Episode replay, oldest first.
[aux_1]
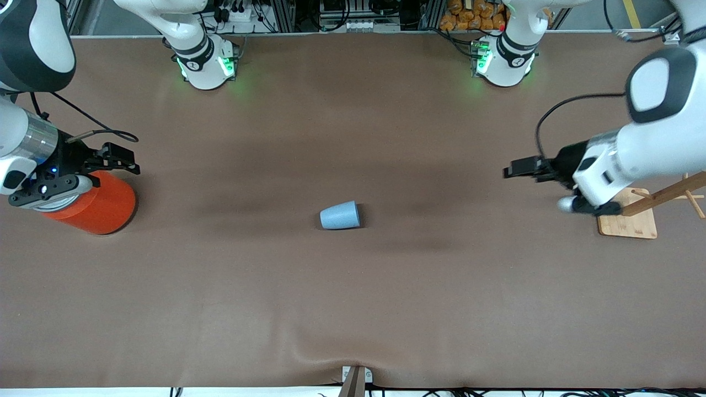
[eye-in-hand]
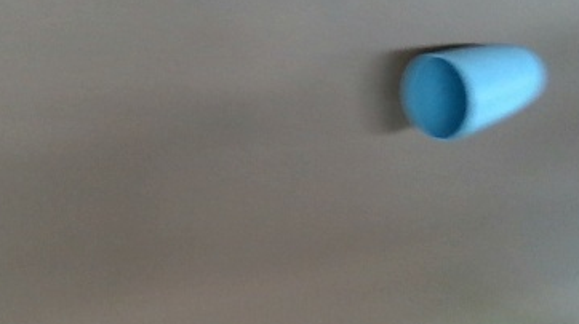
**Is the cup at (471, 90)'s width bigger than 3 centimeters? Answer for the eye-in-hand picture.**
Yes.

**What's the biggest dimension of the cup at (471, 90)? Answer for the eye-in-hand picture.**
13 centimeters.

